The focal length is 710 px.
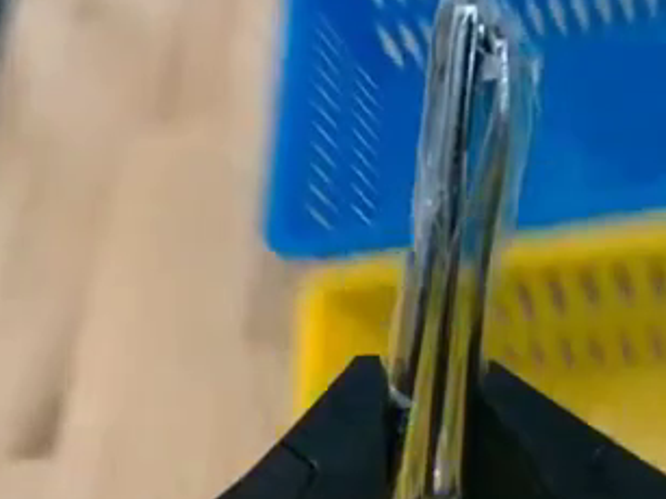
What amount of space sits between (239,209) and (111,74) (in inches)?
4.36

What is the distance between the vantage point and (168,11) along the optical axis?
1.062ft

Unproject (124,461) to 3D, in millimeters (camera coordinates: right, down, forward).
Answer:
(-66, 67, 223)

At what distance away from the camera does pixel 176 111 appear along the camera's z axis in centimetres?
29.0

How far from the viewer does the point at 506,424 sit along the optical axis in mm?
77

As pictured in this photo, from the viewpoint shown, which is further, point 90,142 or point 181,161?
point 90,142

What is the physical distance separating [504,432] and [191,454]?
0.519 ft

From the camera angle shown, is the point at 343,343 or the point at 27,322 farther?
the point at 27,322

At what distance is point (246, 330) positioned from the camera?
0.752 ft

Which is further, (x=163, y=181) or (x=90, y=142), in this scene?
(x=90, y=142)

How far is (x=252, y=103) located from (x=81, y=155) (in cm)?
8.0

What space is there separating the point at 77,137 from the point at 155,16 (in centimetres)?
6.9

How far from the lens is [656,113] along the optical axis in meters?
0.21

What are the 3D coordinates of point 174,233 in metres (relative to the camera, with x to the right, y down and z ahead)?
(-0.058, -0.006, 0.259)

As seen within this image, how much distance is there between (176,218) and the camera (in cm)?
26.2

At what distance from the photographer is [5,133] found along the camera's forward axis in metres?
0.32

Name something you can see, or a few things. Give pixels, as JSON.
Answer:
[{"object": "slim clear-wrapped stick", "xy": [458, 196]}]

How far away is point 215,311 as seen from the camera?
0.24 metres
